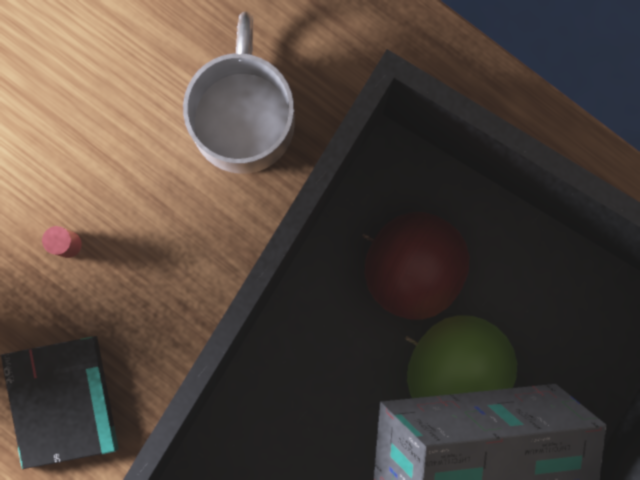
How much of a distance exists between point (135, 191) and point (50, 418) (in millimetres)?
182

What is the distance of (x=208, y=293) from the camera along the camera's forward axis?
1494mm

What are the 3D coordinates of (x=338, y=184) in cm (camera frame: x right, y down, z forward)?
(1.4, -4.1, 146.8)

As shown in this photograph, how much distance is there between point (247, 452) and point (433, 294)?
0.633ft

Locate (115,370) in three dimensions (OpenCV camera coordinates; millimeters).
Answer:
(-154, 98, 1491)

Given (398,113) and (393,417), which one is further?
(398,113)

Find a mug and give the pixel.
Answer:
(240, 108)

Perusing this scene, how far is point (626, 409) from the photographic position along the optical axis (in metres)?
1.49

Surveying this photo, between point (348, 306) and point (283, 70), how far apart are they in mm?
186

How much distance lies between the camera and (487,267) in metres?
1.49

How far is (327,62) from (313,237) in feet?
0.44

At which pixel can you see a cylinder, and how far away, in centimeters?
(61, 242), 142.7 centimeters

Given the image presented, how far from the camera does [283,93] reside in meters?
1.47

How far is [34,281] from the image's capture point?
4.901 feet

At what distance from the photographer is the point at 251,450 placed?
1.49m

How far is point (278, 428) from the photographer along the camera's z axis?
1.49m

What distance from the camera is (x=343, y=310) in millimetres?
1490

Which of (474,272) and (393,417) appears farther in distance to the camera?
(474,272)

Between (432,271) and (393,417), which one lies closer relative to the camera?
(393,417)
